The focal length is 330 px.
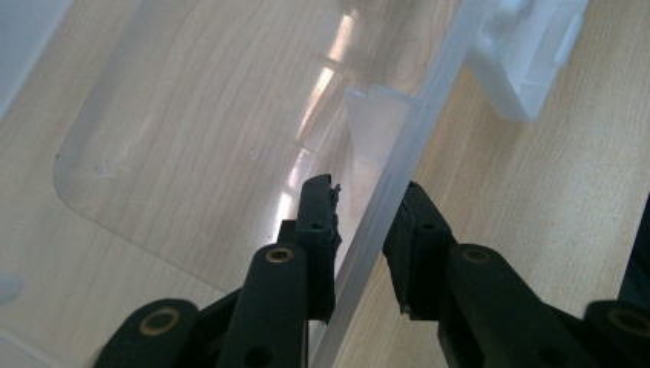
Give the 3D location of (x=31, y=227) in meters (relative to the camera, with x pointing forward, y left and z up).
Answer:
(0.192, 0.171, -0.025)

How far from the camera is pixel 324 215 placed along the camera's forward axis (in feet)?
0.28

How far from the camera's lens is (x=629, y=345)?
0.173 feet

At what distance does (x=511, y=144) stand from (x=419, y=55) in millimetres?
66

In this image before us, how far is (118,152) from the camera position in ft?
0.63

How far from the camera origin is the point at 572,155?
0.16 meters

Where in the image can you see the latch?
(529, 62)

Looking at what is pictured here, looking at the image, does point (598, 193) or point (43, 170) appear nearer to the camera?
point (598, 193)

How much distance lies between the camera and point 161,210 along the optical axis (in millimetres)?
184

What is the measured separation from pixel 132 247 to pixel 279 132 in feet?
0.34

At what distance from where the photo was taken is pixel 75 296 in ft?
0.60

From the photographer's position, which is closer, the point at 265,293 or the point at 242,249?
the point at 265,293

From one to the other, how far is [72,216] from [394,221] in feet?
0.63

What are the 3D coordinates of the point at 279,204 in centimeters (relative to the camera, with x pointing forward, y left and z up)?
(17.7, 2.4, -1.1)

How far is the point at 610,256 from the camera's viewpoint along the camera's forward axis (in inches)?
6.09

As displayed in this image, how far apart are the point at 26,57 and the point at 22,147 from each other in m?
0.06

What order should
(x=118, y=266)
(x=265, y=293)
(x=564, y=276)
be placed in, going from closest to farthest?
(x=265, y=293)
(x=564, y=276)
(x=118, y=266)

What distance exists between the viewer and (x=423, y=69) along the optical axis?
177 mm
